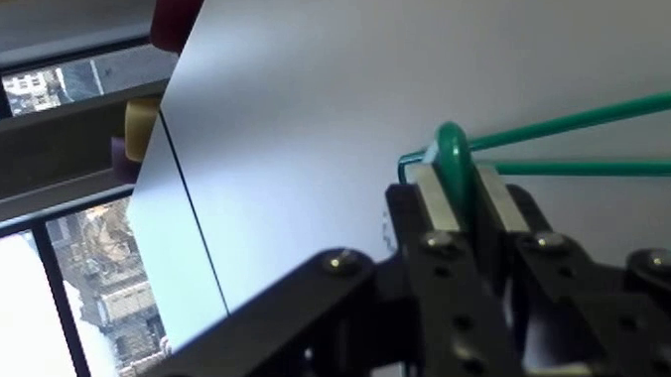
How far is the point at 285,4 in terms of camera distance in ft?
2.530

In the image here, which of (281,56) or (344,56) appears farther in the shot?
(281,56)

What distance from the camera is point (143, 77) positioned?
370.2 cm

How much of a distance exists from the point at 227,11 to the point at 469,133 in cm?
55.2

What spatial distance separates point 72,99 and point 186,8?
2670 millimetres

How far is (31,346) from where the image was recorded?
336.4cm

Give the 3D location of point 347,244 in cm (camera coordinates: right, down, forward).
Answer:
(1.5, 6.6, 82.6)

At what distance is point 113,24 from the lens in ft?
11.111

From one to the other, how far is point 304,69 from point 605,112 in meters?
0.446

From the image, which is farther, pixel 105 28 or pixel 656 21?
pixel 105 28

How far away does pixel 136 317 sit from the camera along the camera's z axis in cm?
355.2

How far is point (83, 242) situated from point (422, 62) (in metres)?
3.240

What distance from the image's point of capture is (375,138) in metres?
0.670

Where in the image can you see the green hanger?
(456, 159)

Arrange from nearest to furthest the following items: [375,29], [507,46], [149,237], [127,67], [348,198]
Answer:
[507,46] → [375,29] → [348,198] → [149,237] → [127,67]

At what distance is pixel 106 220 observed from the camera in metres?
3.520

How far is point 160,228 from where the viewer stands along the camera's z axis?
2189mm

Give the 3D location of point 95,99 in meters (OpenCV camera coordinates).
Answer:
(-1.194, -0.445, 3.330)
